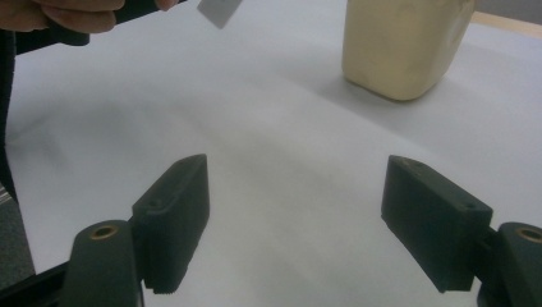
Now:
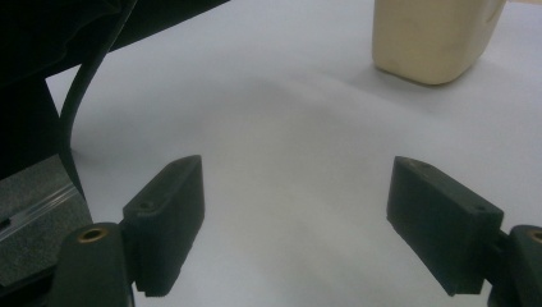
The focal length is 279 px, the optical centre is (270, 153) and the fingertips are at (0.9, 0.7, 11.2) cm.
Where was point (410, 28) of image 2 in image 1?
[380, 43]
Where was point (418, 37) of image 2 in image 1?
[387, 53]
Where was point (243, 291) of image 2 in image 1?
out of view
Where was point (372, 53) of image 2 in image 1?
[342, 63]
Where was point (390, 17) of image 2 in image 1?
[361, 30]
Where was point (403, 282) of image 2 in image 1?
out of view
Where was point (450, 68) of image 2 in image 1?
[417, 84]
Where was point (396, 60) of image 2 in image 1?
[366, 73]
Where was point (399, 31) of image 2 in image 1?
[369, 45]
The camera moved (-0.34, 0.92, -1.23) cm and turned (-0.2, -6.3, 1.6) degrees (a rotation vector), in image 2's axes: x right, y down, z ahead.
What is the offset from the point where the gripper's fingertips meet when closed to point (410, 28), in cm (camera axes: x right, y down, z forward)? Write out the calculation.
Match in image 1: (380, 43)
Lens distortion: small
With the camera's turn undone = (380, 43) rotated by (0.2, 6.3, -1.6) degrees = (414, 33)
Parallax in y = 33 - 28 = 5 px, too small to triangulate
Depth by eye: about 22.9 cm
Right of the camera = (x - centre x) * depth / focal length = (410 - 270) * 22.9 / 279 = 11.5 cm
Down from the camera = (y - centre y) * depth / focal length = (28 - 153) * 22.9 / 279 = -10.3 cm
Offset = (right, down, depth) - fingertips = (11.5, -10.3, 22.9) - (0.9, 0.7, 11.2) = (10.6, -11.0, 11.7) cm
Between the fingers? no
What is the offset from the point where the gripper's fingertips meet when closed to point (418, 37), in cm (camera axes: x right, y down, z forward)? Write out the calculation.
Match in image 1: (387, 53)
Lens distortion: small
With the camera's turn undone = (387, 53) rotated by (0.2, 6.3, -1.6) degrees = (422, 43)
Parallax in y = 43 - 37 = 6 px, too small to triangulate
Depth by eye: about 22.9 cm
Right of the camera: about 12.3 cm
Down from the camera: about -9.6 cm
Offset = (right, down, depth) - fingertips = (12.3, -9.6, 22.9) - (0.9, 0.7, 11.2) = (11.4, -10.3, 11.7) cm
Between the fingers? no
